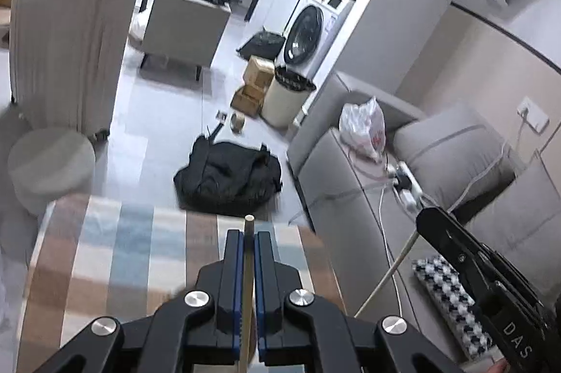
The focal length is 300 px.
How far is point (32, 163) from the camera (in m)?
0.67
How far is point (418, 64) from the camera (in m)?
1.56
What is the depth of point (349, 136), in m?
1.03
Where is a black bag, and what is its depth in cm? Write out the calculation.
Position in the image: (226, 179)
Endpoints: (190, 157), (270, 198)
Size in the image = √((270 − 190)² + (198 − 157)²) = 90 px
True size ≈ 33.7 cm
Distance = focal length × true size ÷ size in the image = 300 × 33.7 ÷ 90 = 112.3 cm
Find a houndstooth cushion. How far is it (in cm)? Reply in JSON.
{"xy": [436, 273], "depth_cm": 60.8}
